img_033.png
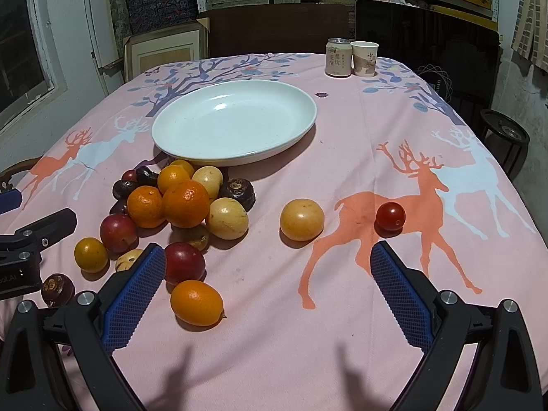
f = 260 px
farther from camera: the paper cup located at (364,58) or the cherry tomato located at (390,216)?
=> Of the paper cup located at (364,58) and the cherry tomato located at (390,216), the one farther from the camera is the paper cup.
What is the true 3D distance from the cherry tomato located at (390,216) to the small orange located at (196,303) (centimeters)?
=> The direct distance between the cherry tomato located at (390,216) and the small orange located at (196,303) works out to 18.6 cm.
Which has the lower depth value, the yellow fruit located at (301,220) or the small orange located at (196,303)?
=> Depth-wise, of the yellow fruit located at (301,220) and the small orange located at (196,303), the nearer is the small orange.
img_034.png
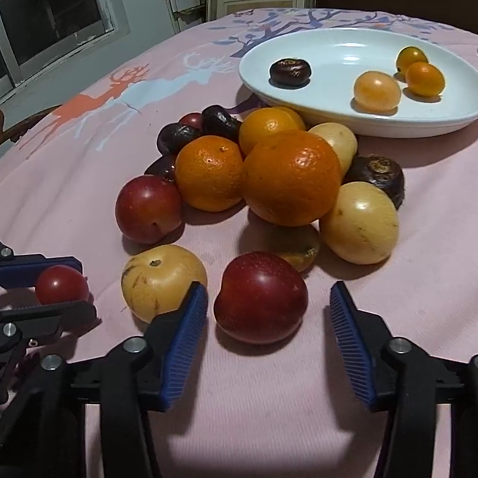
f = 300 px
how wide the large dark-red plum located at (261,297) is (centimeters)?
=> The width of the large dark-red plum located at (261,297) is 3.5 cm.
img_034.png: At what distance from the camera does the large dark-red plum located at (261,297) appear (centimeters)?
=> Measured from the camera, the large dark-red plum located at (261,297) is 10.8 cm away.
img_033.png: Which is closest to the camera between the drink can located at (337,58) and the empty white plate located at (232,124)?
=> Of the drink can located at (337,58) and the empty white plate located at (232,124), the one in front from the camera's view is the empty white plate.
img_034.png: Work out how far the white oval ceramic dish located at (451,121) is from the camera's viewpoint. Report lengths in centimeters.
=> The camera is separated from the white oval ceramic dish located at (451,121) by 17.1 cm.
